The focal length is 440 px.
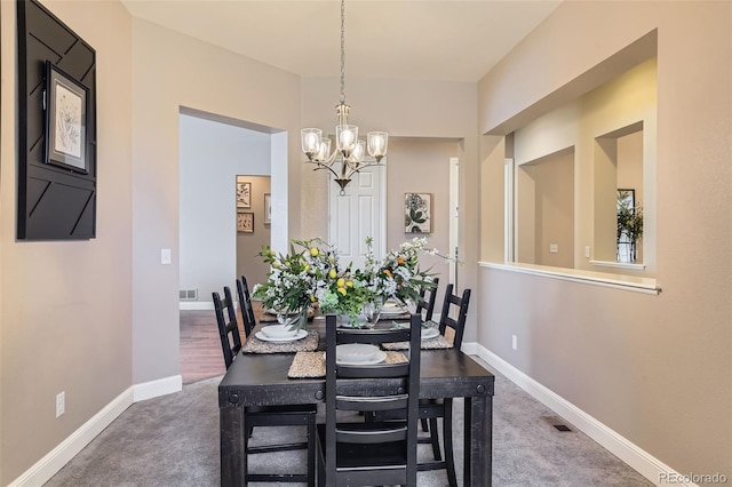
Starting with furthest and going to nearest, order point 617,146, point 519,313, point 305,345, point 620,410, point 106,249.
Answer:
1. point 617,146
2. point 519,313
3. point 106,249
4. point 620,410
5. point 305,345

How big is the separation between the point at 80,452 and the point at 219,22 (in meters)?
3.10

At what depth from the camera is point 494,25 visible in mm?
3389

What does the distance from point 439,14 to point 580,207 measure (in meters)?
2.67

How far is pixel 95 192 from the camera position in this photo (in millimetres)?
2793

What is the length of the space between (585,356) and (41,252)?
10.6 feet

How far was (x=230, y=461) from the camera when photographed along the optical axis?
1.63m

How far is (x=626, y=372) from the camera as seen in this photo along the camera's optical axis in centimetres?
246

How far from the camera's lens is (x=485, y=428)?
178cm

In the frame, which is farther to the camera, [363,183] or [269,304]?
[363,183]

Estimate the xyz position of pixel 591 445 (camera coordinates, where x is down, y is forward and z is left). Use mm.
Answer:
(1217, 2637, -1361)

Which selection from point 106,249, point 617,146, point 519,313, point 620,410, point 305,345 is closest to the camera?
point 305,345

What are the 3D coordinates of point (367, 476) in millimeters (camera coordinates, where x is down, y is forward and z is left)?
(862, 1621, -6)

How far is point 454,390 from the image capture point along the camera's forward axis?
1.70m

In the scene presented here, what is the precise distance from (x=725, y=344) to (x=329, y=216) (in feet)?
12.4

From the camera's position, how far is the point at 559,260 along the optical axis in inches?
228

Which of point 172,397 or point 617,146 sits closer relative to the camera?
point 172,397

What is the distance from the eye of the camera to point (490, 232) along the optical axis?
15.1ft

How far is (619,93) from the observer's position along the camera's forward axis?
404cm

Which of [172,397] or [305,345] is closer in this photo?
[305,345]

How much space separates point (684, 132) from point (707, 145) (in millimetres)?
166

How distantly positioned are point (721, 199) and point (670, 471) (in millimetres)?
1330

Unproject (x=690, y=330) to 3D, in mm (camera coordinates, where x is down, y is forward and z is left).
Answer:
(404, 2018, -1495)
